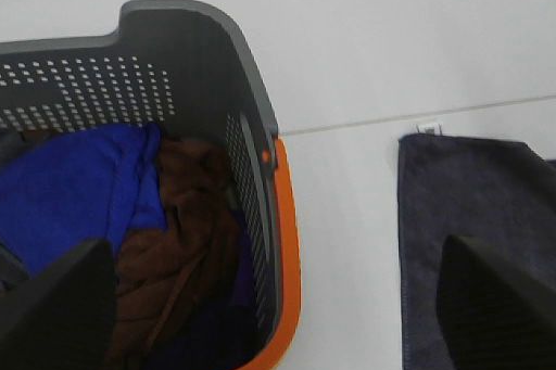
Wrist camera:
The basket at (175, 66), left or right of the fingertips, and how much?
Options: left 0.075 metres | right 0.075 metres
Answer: left 0.075 metres
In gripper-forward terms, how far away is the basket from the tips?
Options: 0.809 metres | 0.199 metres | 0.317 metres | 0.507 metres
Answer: 0.317 metres
